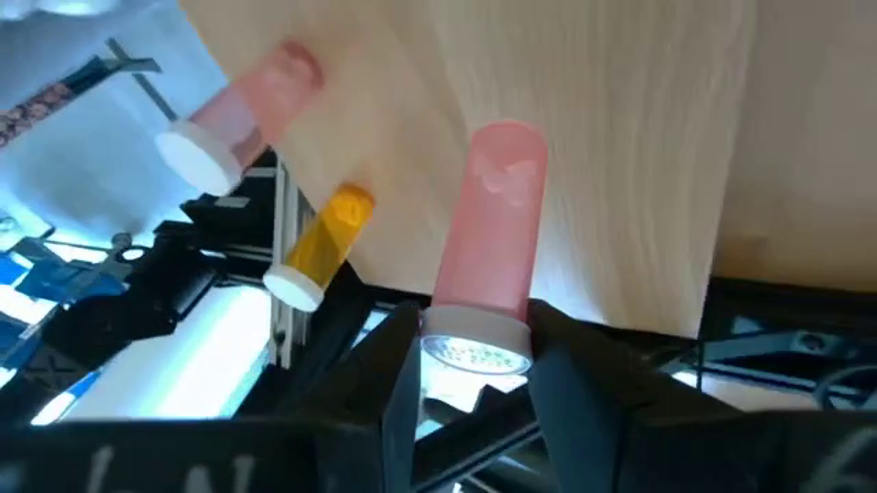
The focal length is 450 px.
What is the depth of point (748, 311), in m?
0.218
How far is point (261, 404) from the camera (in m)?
0.257
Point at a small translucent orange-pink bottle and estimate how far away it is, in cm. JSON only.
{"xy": [476, 330], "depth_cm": 9.3}
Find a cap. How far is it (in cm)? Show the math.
Pixel: (202, 159)
Edge pixels: (170, 128), (232, 190)
Apparent size = sqrt((232 - 170)^2 + (190 - 128)^2) = 88 px
Actual size ≈ 2.6 cm
Depth = focal length * actual size / apparent size = 450 * 2.6 / 88 = 13.3 cm
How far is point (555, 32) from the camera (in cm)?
12.6
